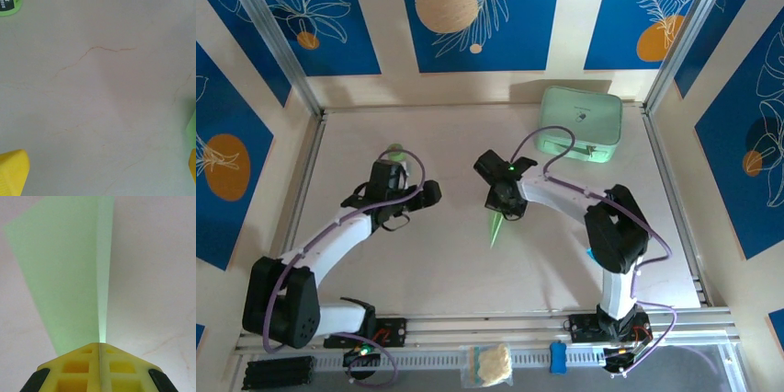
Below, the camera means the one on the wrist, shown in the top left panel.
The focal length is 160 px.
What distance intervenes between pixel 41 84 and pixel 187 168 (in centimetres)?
25.4

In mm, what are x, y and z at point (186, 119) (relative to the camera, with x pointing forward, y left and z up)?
(264, -151, -36)

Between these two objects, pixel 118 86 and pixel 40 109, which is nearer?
pixel 40 109

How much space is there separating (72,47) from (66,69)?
3.2 cm

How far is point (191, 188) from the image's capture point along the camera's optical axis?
248 mm

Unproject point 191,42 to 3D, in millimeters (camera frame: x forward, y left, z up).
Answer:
(295, -179, 106)

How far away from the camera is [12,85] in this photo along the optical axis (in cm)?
17.5

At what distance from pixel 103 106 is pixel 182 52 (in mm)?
186

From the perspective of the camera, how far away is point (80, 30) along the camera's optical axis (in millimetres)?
213

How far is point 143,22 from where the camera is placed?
0.256m

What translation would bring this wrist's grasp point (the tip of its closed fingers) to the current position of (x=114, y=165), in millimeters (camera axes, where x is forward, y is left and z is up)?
(112, -16, -52)

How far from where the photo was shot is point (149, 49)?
0.830 ft

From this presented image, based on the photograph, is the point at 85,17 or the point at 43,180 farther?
the point at 85,17

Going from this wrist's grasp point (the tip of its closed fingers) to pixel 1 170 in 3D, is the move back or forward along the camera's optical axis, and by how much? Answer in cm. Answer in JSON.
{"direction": "back", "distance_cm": 2.0}

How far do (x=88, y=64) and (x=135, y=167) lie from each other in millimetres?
152

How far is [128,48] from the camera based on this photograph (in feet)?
0.780

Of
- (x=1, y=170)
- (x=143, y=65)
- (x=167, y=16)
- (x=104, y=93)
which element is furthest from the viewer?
(x=167, y=16)

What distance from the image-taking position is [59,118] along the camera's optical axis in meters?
0.189

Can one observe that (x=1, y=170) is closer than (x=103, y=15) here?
Yes

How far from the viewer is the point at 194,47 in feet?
0.971

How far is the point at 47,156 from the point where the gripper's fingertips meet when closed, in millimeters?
109

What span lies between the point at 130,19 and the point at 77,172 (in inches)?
9.09

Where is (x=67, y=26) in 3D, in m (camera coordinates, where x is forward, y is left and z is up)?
(0.208, 0.038, 0.092)

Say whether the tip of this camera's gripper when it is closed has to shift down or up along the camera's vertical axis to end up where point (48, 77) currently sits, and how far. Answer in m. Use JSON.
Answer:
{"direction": "up", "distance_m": 0.058}

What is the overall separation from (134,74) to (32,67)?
0.452 feet

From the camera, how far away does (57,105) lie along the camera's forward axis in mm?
190

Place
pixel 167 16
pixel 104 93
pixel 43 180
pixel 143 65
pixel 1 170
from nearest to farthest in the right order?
pixel 1 170 < pixel 43 180 < pixel 104 93 < pixel 143 65 < pixel 167 16
